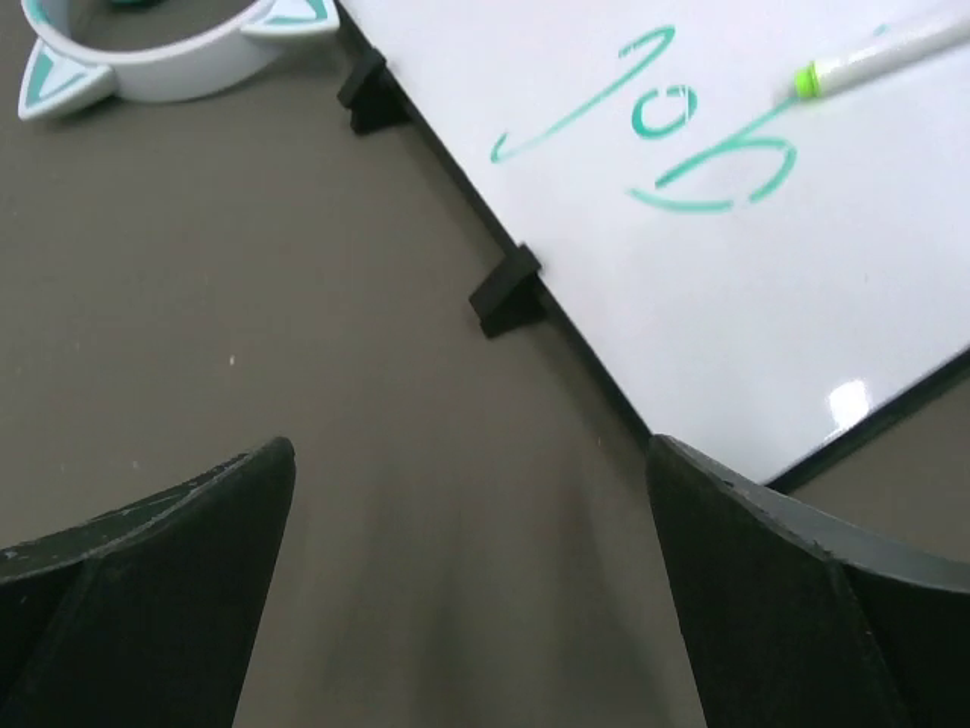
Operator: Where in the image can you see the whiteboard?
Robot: (728, 275)
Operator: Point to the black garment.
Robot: No black garment in this image.
